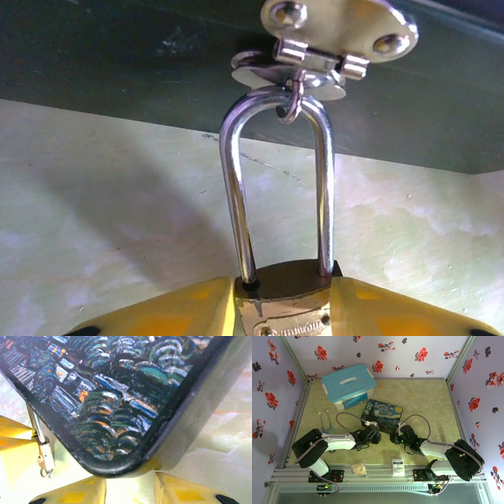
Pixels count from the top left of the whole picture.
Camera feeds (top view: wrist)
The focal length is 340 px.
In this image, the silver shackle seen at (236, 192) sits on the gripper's left.
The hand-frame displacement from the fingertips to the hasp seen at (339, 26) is 0.9 centimeters right, 6.5 centimeters up and 1.0 centimeters back.
